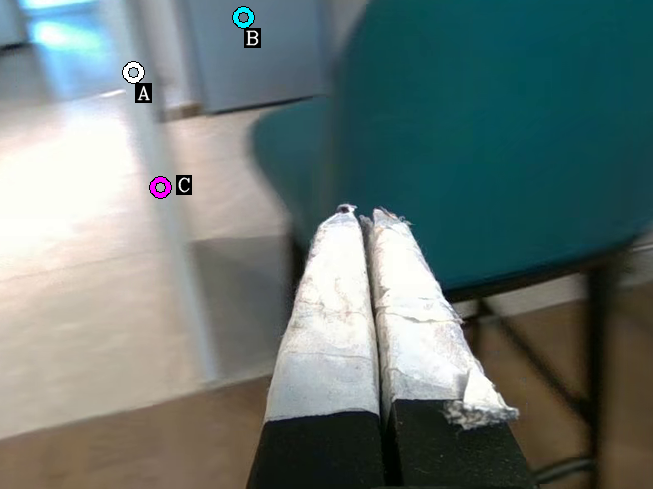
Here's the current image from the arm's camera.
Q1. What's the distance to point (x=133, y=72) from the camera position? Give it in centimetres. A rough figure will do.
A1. Maybe 77cm.

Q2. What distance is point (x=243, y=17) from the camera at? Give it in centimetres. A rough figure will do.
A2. Point (x=243, y=17) sits about 237cm away.

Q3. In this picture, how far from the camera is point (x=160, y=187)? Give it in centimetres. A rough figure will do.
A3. It's 87cm away.

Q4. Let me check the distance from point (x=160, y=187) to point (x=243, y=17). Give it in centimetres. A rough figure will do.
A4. Straight line: 176cm.

